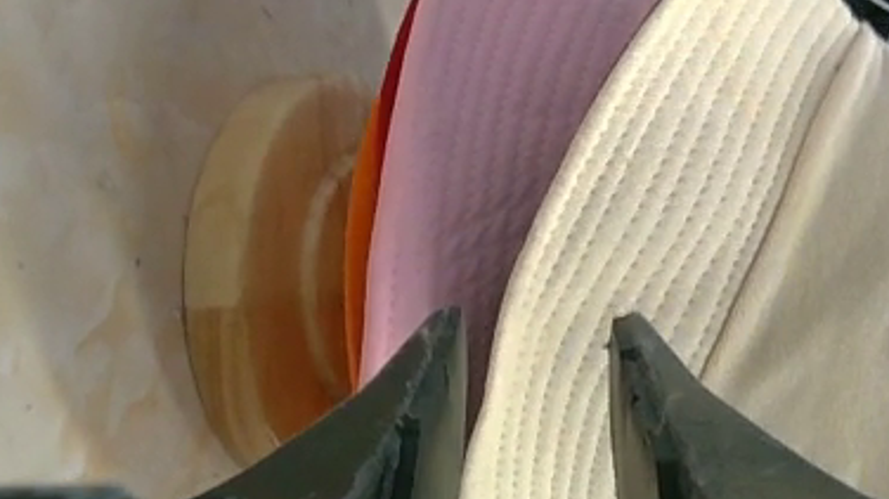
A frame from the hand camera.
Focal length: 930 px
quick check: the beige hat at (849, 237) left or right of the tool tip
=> Looks like right.
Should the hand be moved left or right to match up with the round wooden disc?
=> Easy: left.
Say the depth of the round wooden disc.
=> Its depth is about 11.4 in.
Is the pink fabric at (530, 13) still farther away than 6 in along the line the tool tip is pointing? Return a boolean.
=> False
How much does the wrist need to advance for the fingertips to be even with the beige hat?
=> Approximately 2.4 in.
